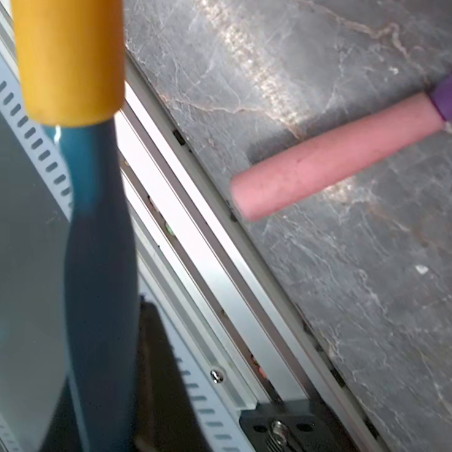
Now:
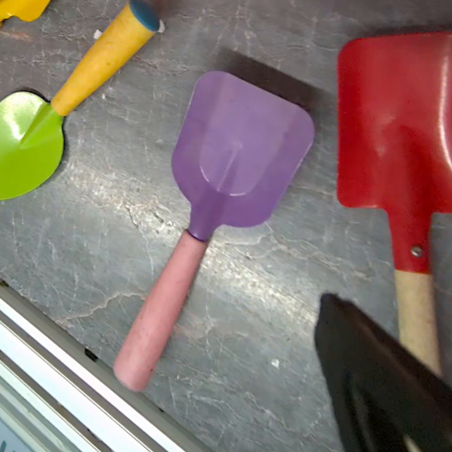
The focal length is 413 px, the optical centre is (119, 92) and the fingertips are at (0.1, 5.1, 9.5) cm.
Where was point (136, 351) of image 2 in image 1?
[273, 188]
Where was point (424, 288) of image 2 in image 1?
out of view
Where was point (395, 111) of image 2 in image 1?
out of view
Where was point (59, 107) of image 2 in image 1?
out of view
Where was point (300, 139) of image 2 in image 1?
out of view
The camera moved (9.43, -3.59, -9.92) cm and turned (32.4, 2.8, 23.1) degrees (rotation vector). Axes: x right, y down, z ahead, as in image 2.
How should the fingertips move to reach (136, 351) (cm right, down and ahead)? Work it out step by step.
Same point in image 1: (273, 188)
Lens distortion: small
Without the rotation = (273, 188) rotated by (-32.4, -2.8, -23.1) degrees = (381, 395)
Parallax in x = 381 − 136 = 245 px
Pixels from centre = 381 − 119 = 262 px
Depth = (focal length × move right − pixels from centre × move ahead) ÷ parallax = (413 × 9.43 − 262 × (-9.92)) ÷ 245 = (3894.59 − (-2599.04)) ÷ 245 = 6493.63 ÷ 245 = 26.5 cm
Right of the camera ≈ 1.1 cm
Down from the camera ≈ 15.5 cm
From the fingertips = (right, down, depth) − fingertips = (1.1, 15.5, 26.5) − (0.1, 5.1, 9.5) = (1.0, 10.4, 17.0) cm
Is that point where the fingertips would close? no
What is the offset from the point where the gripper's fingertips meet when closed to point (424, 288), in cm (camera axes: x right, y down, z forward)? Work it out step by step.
Same point in image 1: out of view, so can't triangulate
Depth ≈ 21.2 cm
Right of the camera ≈ 15.7 cm
Down from the camera ≈ 9.4 cm
From the fingertips = (right, down, depth) − fingertips = (15.7, 9.4, 21.2) − (0.1, 5.1, 9.5) = (15.6, 4.3, 11.7) cm
Is that point where the fingertips would close? no
